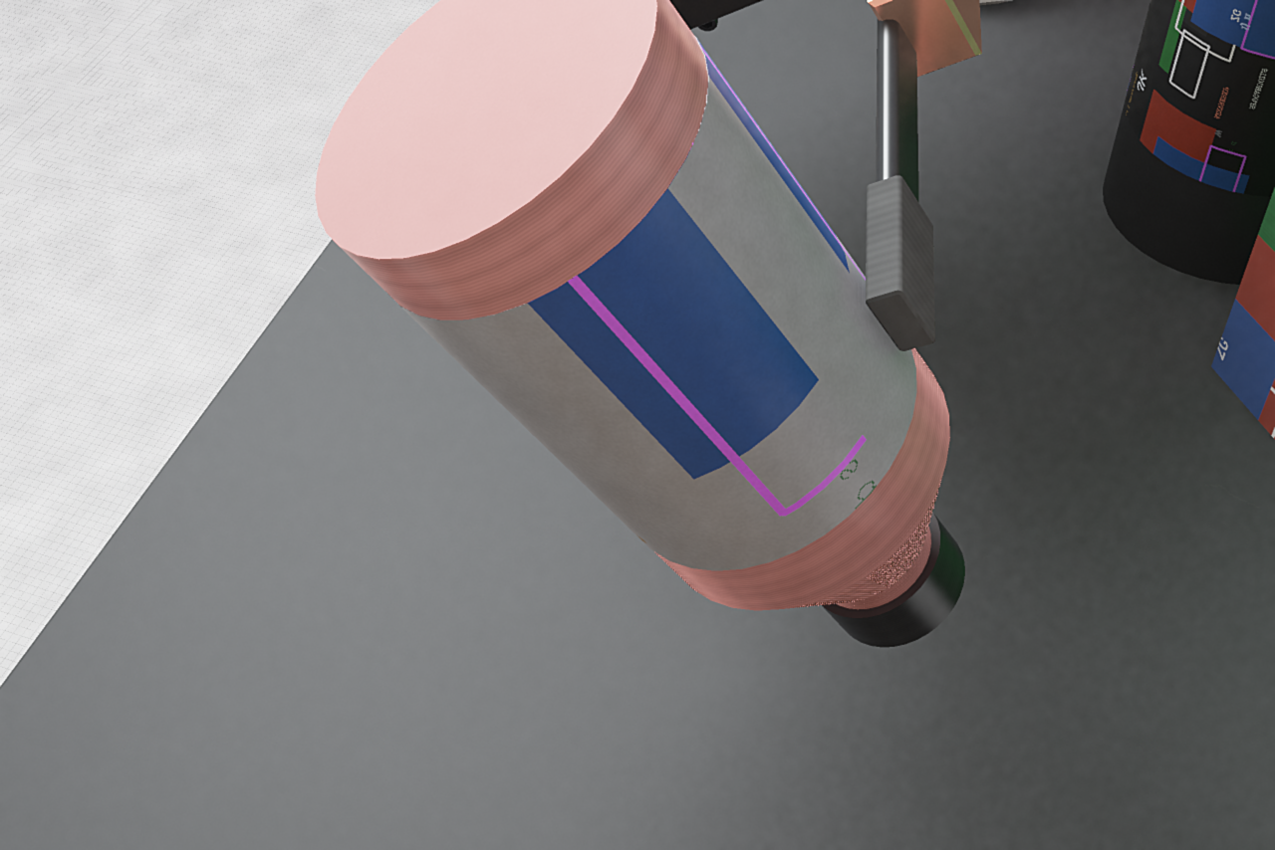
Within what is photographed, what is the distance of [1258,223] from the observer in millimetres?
579

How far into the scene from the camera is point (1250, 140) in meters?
0.557

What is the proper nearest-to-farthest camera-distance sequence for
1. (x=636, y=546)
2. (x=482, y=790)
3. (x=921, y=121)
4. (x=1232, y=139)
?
(x=482, y=790) < (x=636, y=546) < (x=1232, y=139) < (x=921, y=121)

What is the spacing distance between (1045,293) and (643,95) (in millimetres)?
389

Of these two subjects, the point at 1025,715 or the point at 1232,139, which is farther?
the point at 1232,139

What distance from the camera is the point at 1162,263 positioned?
607 millimetres

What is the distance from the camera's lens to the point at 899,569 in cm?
32.3

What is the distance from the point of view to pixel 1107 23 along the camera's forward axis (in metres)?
0.712

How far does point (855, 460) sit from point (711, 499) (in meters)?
0.026

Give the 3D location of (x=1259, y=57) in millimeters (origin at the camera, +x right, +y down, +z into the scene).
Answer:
(198, -117, 536)

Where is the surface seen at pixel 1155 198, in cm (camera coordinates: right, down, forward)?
(18.3, -8.0, 59.4)

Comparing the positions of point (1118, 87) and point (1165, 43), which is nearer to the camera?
point (1165, 43)

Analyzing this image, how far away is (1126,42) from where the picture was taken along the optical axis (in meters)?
0.703

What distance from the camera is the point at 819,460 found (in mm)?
281

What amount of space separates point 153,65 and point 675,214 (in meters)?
1.867

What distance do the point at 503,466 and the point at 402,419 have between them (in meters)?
0.040

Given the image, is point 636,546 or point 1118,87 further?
point 1118,87

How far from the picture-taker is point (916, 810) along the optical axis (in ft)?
1.493

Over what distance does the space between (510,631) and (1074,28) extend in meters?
0.383

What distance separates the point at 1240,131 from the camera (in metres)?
0.556

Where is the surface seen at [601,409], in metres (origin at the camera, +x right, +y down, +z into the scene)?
(-0.006, -0.002, 0.262)

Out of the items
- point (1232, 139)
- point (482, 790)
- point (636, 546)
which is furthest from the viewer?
point (1232, 139)

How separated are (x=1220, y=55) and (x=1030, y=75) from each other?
0.148m
